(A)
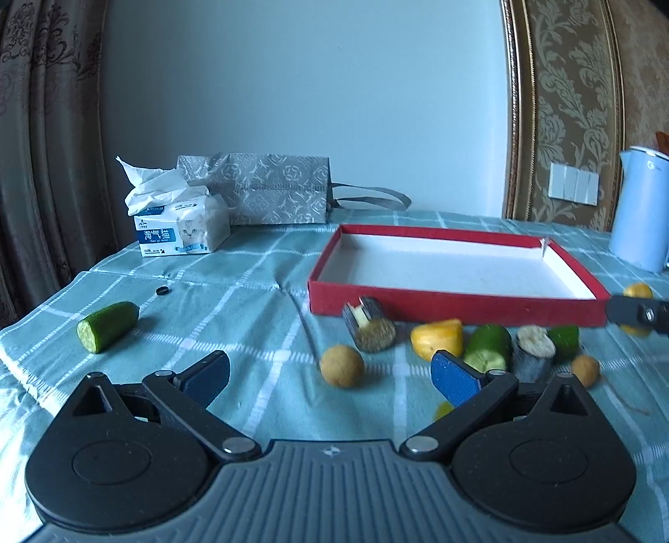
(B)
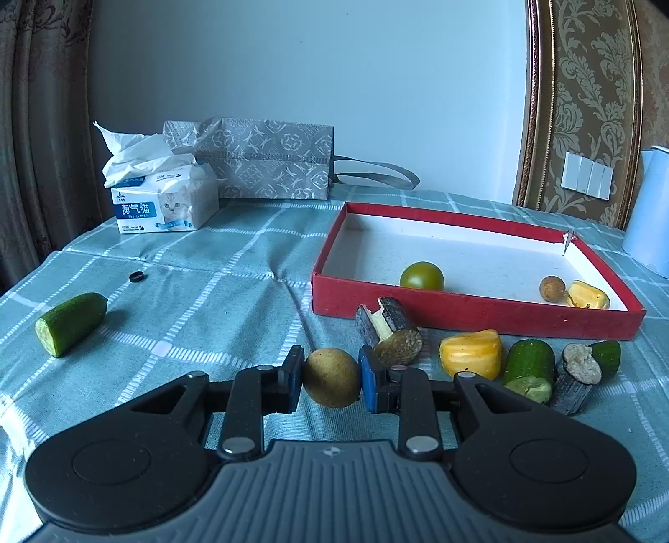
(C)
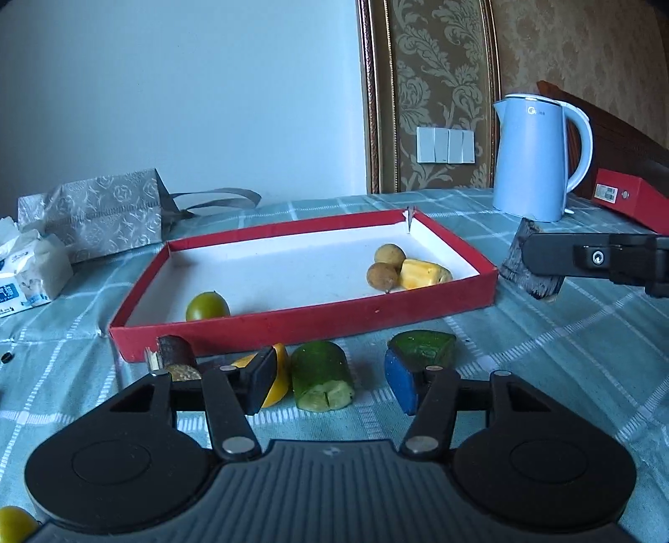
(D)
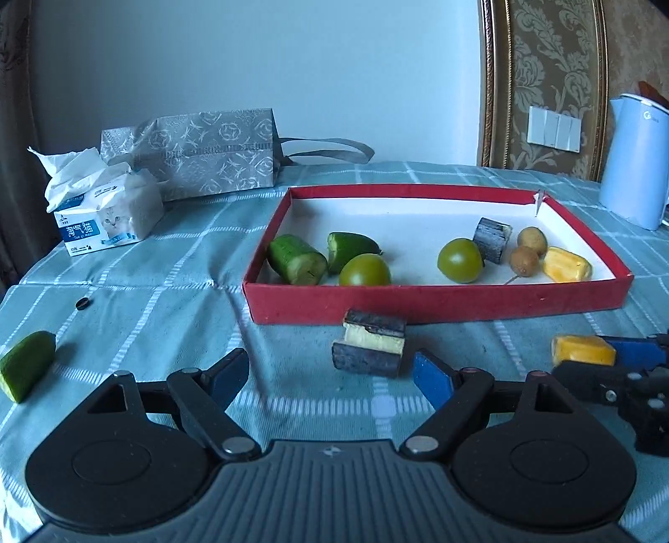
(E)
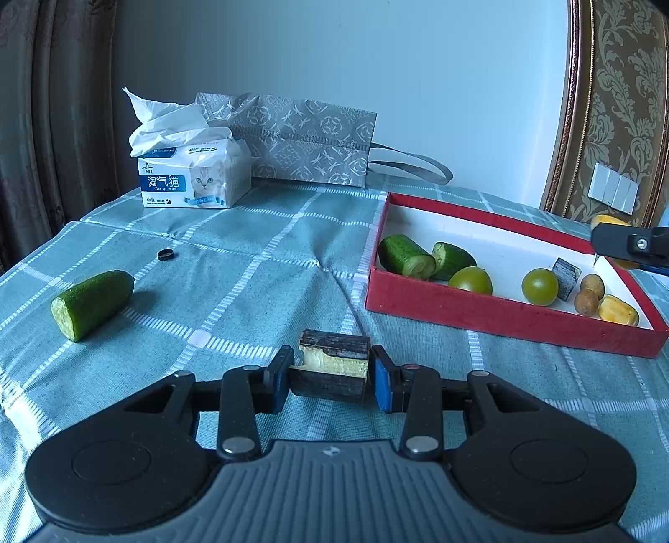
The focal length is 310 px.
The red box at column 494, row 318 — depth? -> 19.6 centimeters.
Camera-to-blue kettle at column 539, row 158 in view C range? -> 43.6 centimeters.
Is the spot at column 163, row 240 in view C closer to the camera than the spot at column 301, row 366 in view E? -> No.
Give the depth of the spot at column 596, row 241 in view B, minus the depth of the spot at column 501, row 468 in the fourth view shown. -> 37.4 centimeters.
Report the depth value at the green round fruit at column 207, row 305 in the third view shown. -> 21.7 centimeters.
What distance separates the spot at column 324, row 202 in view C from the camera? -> 59.0 centimeters.
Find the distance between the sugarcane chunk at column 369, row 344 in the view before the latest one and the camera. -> 15.8 centimeters.
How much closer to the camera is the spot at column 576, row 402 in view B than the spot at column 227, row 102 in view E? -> 27.4 centimeters.
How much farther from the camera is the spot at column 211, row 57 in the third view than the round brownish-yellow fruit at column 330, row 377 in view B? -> 43.9 centimeters.
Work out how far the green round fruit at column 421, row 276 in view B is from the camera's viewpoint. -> 22.4 centimeters.
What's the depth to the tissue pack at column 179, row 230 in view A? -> 41.6 centimeters.
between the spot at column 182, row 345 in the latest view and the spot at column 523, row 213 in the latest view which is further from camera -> The spot at column 523, row 213 in the latest view.
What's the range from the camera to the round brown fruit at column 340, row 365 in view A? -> 19.6 centimeters.
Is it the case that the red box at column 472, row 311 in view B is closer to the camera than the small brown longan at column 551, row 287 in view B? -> Yes.
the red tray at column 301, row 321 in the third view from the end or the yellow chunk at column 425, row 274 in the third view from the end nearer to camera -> The red tray.
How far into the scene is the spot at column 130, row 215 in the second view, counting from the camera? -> 35.5 centimeters.
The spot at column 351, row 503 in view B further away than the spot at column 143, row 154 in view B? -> No.
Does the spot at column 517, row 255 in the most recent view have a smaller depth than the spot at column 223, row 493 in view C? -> No.
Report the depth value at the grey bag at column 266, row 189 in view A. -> 52.9 centimeters.
